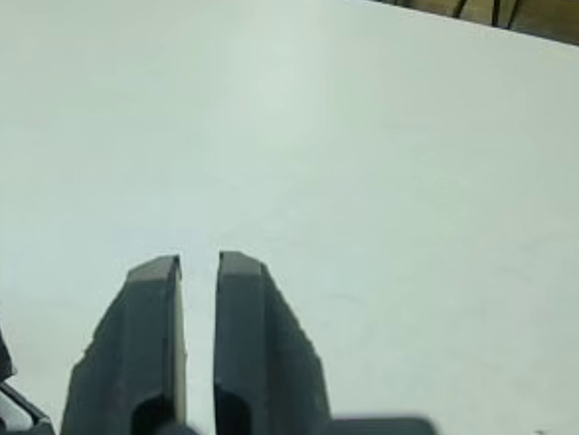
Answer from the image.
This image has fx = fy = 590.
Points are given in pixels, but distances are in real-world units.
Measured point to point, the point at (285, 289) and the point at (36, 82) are 11.6 inches apart.
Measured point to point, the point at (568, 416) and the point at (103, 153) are 11.2 inches apart.
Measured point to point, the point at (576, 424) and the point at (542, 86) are 12.5 inches apart.
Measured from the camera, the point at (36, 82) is 17.7 inches away.
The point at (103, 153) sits 14.5 inches from the camera.
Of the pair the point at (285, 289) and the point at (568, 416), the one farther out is the point at (285, 289).
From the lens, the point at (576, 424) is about 9.0 inches away.
